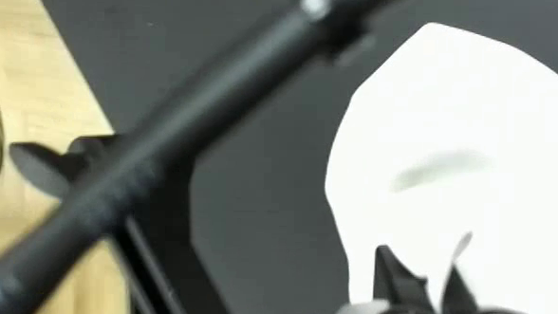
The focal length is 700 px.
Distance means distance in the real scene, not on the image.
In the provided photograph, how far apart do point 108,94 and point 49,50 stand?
120.8 cm

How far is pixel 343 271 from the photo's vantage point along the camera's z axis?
1.447 ft

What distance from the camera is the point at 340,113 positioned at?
43.6 centimetres

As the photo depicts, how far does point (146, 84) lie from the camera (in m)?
0.51

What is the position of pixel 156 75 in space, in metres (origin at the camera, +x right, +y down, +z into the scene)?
(-0.088, -0.058, 0.509)

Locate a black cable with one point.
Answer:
(106,200)

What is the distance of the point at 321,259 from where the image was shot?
448mm

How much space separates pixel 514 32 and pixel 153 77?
0.25 metres

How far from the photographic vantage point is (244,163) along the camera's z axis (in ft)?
1.56

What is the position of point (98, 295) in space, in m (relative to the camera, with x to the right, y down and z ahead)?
(-0.427, 0.329, 1.631)

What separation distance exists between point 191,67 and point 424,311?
38.2cm

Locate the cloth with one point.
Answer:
(485, 115)

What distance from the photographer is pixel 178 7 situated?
1.622 ft

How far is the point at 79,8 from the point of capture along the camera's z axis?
1.780ft

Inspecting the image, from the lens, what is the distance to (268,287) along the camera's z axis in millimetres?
472

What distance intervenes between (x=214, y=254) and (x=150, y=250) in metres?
0.23
